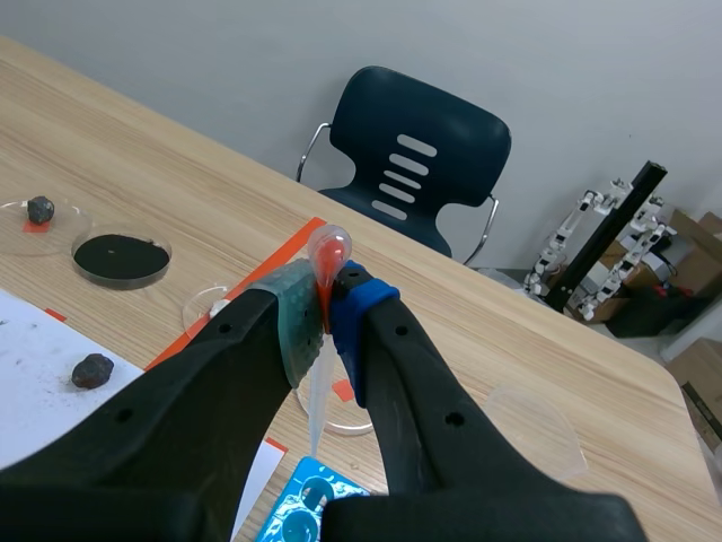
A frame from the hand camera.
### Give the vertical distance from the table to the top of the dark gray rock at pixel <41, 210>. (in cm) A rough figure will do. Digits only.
2

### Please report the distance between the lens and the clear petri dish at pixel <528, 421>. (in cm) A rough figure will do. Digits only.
44

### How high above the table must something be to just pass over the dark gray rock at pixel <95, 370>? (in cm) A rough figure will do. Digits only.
2

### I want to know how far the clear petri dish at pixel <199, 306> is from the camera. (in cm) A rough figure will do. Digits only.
43

